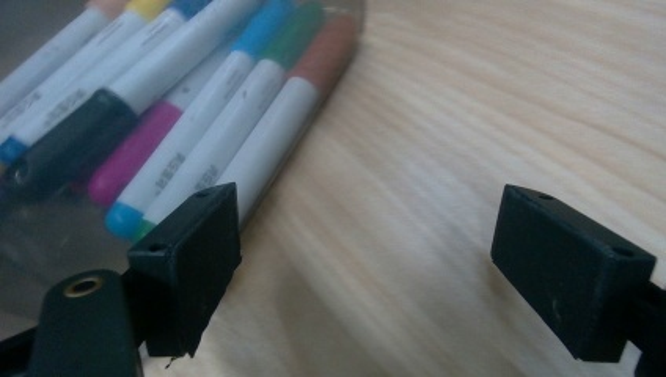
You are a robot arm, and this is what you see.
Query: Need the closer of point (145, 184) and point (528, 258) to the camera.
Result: point (528, 258)
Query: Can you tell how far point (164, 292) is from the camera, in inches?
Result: 2.4
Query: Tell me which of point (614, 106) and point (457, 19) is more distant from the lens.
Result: point (457, 19)
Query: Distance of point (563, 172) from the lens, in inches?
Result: 4.7
